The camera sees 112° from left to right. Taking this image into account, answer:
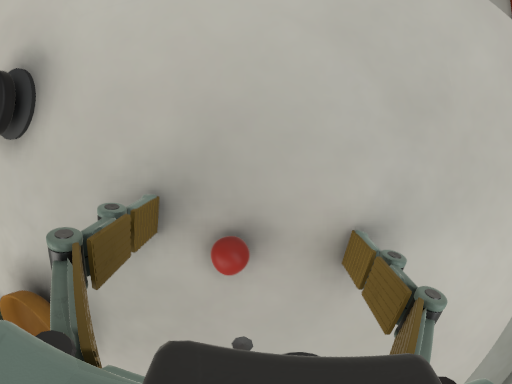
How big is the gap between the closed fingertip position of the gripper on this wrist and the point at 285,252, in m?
0.032

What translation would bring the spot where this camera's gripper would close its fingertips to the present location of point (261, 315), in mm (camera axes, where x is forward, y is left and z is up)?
(25, -7, -82)

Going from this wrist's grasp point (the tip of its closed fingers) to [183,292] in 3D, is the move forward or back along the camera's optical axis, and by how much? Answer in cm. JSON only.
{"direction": "forward", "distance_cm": 2.0}

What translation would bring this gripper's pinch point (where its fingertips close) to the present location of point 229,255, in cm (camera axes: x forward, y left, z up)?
(-2.1, 1.7, -1.1)

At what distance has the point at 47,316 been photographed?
0.199 m

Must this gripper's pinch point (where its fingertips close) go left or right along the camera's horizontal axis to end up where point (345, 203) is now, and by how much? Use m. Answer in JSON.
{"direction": "right", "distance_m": 0.074}

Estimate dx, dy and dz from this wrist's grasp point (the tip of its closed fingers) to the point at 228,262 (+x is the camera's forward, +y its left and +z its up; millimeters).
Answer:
(-21, 18, -16)

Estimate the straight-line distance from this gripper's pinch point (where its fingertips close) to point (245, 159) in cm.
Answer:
5.9

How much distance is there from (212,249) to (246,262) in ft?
0.088

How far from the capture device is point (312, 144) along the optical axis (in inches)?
7.54

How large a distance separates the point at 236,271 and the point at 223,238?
0.087ft

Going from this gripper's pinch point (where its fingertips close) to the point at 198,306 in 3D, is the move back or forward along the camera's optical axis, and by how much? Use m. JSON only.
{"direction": "forward", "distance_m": 0.024}

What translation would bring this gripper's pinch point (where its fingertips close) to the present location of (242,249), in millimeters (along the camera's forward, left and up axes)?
(-16, 8, -8)

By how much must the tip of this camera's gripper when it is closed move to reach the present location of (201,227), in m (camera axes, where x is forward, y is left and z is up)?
(0.005, 0.042, 0.005)

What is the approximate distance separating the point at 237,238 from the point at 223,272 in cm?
2.8

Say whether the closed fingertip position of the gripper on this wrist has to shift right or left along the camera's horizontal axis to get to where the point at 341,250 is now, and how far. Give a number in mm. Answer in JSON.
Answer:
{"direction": "right", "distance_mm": 75}

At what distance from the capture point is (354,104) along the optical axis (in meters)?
0.184

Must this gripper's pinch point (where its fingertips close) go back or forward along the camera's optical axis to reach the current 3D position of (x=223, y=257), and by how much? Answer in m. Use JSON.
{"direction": "back", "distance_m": 0.021}

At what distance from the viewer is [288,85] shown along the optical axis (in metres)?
0.182

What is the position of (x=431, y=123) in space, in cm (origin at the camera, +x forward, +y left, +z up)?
(18.5, -15.1, 5.9)
